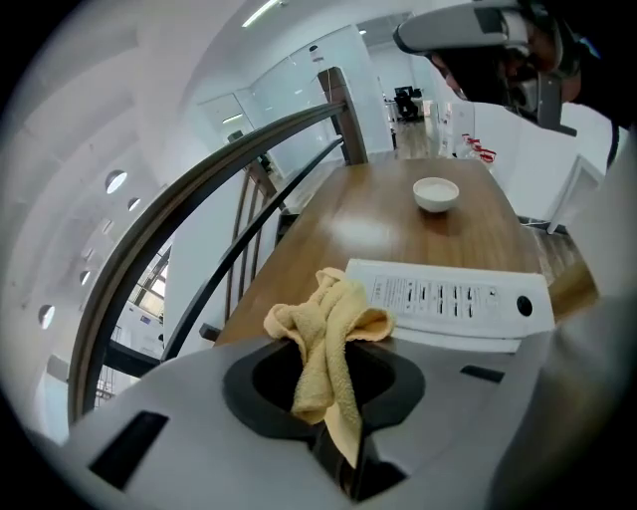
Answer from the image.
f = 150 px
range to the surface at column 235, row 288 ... 178.7 cm
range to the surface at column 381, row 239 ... 29.8 cm
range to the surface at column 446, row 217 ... 26.0 cm
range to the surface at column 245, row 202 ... 178.5 cm
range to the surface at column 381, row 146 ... 234.7 cm
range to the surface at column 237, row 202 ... 170.6 cm
